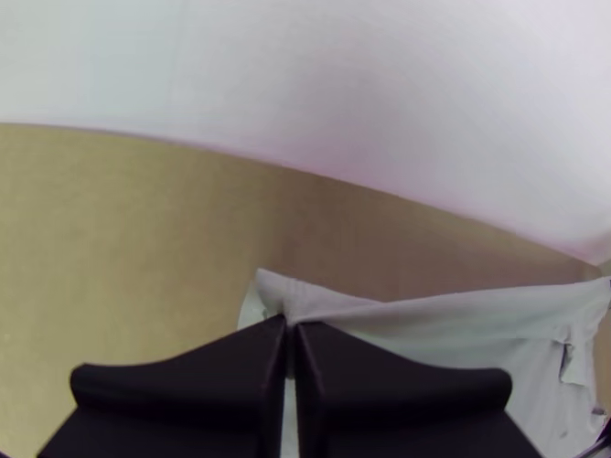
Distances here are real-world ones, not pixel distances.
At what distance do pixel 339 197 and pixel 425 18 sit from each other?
0.492 ft

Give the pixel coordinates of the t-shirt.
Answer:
(457, 312)

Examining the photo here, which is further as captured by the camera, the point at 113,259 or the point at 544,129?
the point at 544,129

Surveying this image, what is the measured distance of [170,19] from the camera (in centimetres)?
13.4

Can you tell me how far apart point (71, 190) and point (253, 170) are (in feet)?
0.426

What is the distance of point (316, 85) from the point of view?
0.624 ft

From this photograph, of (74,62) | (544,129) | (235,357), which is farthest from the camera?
(544,129)

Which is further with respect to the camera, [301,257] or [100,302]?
[301,257]

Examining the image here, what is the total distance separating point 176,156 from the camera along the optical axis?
20.4 cm

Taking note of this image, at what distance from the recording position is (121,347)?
14.0cm

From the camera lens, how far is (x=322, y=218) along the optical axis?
9.18 inches

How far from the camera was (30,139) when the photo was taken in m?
0.158

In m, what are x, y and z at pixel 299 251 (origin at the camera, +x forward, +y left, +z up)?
(0.213, 0.004, -0.015)

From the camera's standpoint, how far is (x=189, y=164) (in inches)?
8.11

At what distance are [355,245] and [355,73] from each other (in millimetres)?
123

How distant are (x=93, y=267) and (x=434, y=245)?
0.884ft

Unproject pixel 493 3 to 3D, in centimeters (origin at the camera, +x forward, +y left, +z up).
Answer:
(12.6, -11.4, 13.5)

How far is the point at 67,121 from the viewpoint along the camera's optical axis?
0.176 meters
